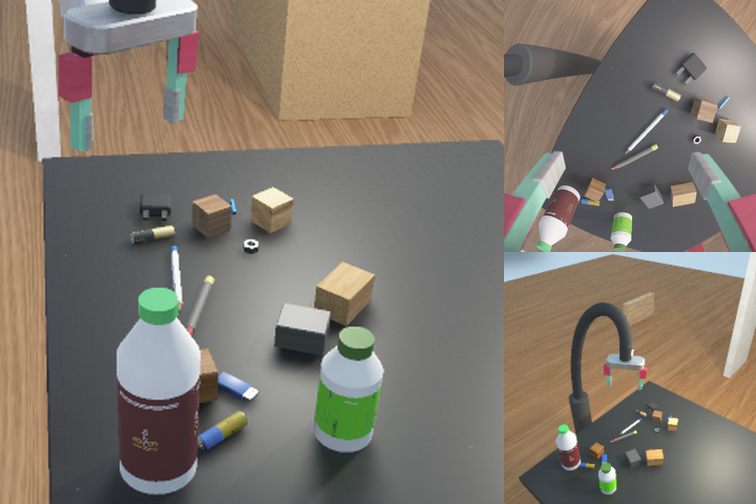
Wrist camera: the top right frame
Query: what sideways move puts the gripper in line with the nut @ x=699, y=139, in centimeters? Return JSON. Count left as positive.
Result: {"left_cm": -14.7}
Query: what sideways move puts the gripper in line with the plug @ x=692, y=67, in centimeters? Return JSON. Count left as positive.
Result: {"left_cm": -11.0}
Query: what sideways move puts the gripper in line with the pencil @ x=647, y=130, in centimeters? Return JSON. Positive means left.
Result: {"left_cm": -3.8}
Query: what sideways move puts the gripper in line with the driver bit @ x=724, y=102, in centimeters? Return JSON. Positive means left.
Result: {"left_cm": -18.9}
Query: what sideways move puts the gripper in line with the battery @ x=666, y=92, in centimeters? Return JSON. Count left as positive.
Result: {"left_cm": -6.7}
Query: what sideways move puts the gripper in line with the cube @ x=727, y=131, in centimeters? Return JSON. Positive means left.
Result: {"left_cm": -18.9}
